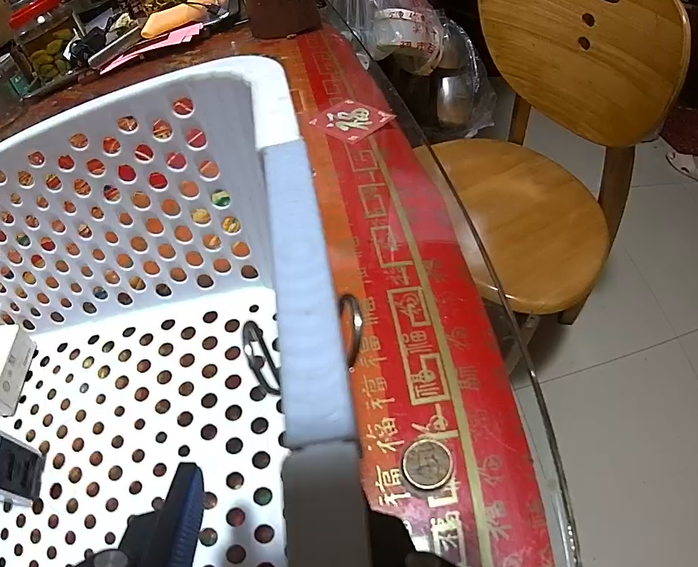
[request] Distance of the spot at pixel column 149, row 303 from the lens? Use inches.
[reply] From the viewpoint of this photo, the spot at pixel column 149, row 303 is 8.9 inches away.
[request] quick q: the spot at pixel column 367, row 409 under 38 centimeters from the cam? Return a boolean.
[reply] True
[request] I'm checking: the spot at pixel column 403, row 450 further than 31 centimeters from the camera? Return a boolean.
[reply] False
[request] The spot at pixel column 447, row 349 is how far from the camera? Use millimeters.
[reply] Seen from the camera, the spot at pixel column 447, row 349 lies at a depth of 221 millimeters.
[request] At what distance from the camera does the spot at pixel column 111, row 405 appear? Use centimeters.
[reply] The z-distance from the camera to the spot at pixel column 111, row 405 is 20.0 centimeters.
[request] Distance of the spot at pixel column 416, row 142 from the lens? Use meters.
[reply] The spot at pixel column 416, row 142 lies at roughly 0.341 meters from the camera.
